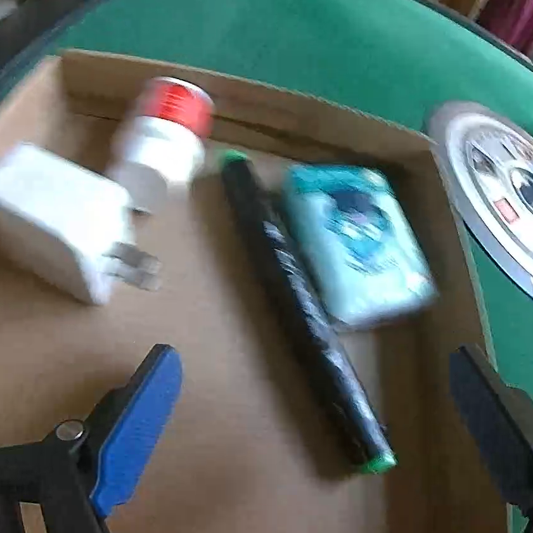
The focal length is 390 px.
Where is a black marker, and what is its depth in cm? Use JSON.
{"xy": [299, 304], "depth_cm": 13.9}
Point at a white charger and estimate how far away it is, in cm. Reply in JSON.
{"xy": [55, 222], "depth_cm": 9.2}
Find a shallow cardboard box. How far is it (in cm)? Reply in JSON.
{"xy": [255, 513], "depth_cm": 10.6}
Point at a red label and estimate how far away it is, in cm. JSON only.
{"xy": [178, 106], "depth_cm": 15.1}
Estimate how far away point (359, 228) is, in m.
0.17
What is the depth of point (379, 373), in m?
0.15
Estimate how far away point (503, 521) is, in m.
0.10
